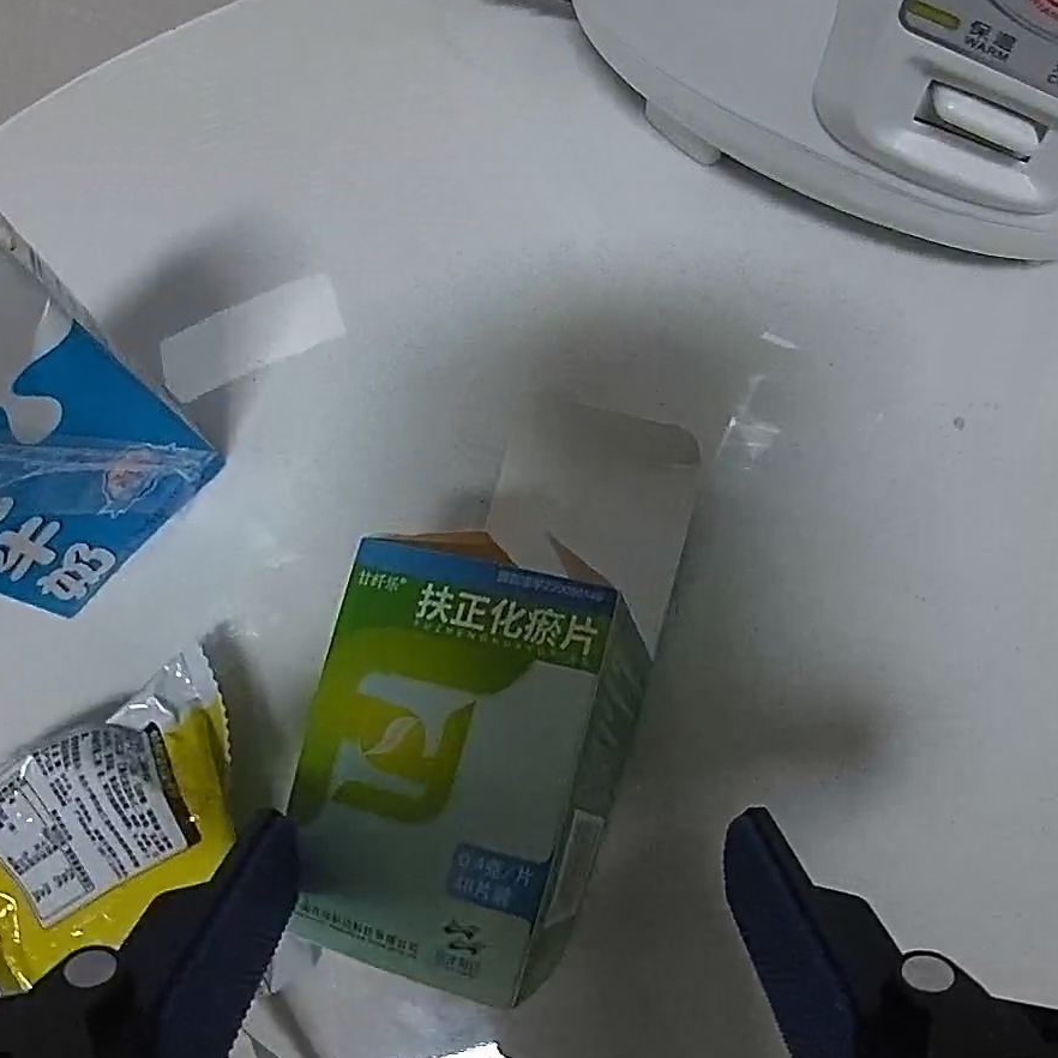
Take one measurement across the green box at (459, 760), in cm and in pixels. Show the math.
True size ≈ 7.2 cm
Opposite edges: (397, 973), (517, 566)
Apparent size = √((517 − 397)² + (973 − 566)²) = 424 px
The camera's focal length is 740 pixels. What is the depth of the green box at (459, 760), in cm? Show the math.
Distance from the camera = focal length × true size ÷ apparent size = 740 × 7.2 ÷ 424 = 12.6 cm
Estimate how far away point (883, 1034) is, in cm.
6.5
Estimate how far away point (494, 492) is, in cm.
17.9
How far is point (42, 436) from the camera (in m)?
0.127
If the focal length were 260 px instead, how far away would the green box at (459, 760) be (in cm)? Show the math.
Distance from the camera = focal length × true size ÷ apparent size = 260 × 7.2 ÷ 424 = 4.4 cm
